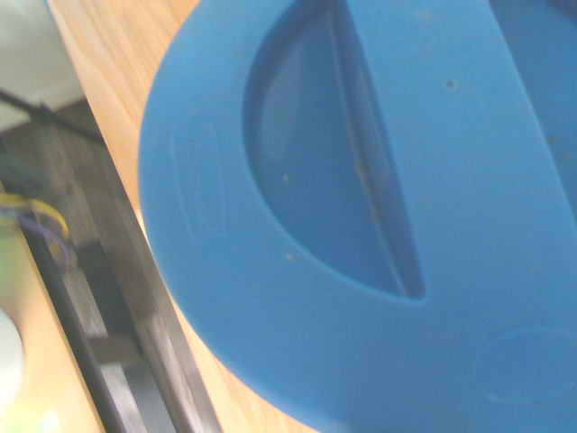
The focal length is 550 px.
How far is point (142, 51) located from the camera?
48.5cm

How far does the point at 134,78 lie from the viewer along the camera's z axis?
0.480 metres

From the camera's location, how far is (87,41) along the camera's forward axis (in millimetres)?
486

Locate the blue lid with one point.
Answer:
(361, 225)

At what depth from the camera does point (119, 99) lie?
1.562 feet

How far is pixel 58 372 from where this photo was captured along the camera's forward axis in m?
0.589

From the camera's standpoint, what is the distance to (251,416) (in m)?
0.436

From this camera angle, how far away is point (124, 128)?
472 mm
